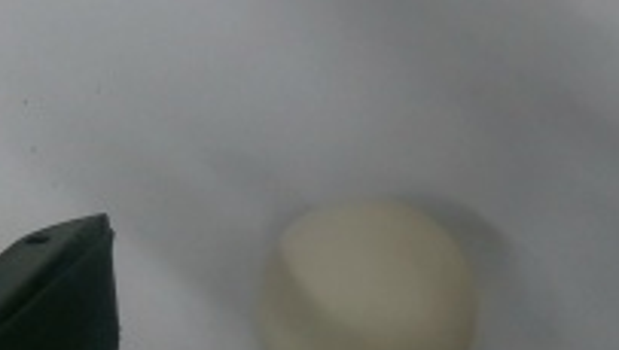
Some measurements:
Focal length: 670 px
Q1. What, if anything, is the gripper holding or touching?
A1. Nothing that can be seen.

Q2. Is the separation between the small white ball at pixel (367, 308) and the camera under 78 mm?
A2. nope

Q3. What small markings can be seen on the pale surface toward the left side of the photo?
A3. There are a few tiny dark specks on it.

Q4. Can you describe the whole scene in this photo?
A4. A rounded, cream-coloured object sits on a plain pale grey surface near the bottom of the view, with soft shadows around it. A dark, angular piece, probably part of the gripper, pokes in at the lower left. The image is rather blurry, and the rest of the surface is mostly empty.

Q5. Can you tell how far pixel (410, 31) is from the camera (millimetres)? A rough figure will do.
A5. about 147 mm

